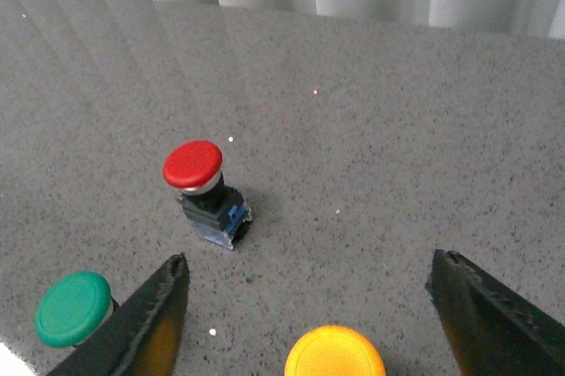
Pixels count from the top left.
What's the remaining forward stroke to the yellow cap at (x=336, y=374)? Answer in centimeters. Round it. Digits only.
2
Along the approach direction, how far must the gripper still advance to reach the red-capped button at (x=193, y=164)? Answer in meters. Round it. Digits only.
0.15
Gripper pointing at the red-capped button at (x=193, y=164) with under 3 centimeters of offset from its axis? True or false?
false
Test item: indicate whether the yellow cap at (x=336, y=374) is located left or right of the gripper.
right
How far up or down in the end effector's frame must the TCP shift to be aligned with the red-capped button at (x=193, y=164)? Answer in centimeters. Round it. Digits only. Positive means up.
-5
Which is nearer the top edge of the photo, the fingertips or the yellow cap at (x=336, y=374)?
the fingertips
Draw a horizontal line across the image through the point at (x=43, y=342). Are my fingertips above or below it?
above
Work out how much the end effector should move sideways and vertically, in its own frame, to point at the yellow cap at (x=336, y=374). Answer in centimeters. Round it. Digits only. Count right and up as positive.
2, -7
